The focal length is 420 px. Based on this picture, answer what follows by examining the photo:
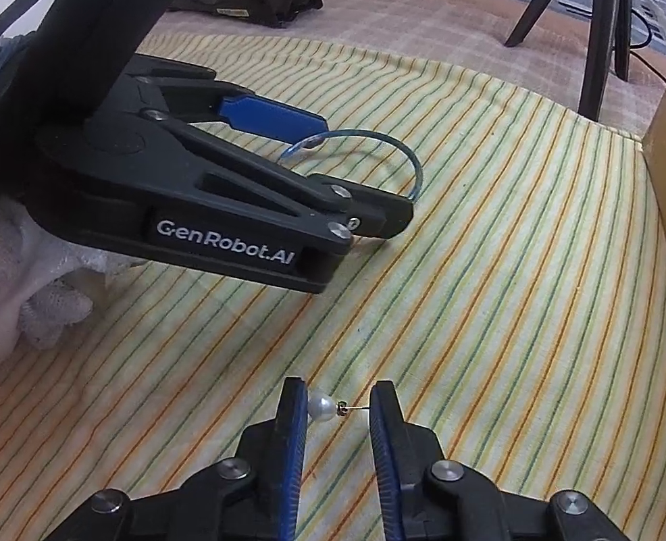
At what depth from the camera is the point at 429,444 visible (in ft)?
0.283

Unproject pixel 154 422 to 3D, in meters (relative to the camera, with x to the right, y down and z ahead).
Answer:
(-0.066, 0.056, 0.136)

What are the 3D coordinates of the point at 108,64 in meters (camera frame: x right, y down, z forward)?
(-0.050, -0.046, 0.075)

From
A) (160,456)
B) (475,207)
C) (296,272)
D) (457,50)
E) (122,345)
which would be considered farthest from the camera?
(457,50)

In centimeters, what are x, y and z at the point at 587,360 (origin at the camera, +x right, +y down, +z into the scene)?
(9.9, 3.4, 13.6)

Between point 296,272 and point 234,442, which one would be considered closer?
point 296,272

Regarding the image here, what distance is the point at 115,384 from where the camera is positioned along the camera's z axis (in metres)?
0.145

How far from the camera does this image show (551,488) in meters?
0.112

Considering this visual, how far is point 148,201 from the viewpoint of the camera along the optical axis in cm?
8.2

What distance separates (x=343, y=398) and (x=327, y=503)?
0.121 feet

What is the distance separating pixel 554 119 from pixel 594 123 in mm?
36

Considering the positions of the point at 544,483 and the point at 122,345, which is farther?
the point at 122,345

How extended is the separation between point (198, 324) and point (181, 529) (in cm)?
10.8

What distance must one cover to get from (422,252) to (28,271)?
0.493 ft

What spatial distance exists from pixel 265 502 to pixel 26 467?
13.4cm

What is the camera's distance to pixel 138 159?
8.6cm

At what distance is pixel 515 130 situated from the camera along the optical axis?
220mm

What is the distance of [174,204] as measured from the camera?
8.4cm

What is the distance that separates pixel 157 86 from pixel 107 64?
0.211 ft

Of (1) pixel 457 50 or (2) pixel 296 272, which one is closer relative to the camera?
(2) pixel 296 272

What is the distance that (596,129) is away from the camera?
0.747ft

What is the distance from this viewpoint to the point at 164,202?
0.273 ft

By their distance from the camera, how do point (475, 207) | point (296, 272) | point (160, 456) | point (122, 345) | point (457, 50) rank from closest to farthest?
point (296, 272) < point (160, 456) < point (122, 345) < point (475, 207) < point (457, 50)
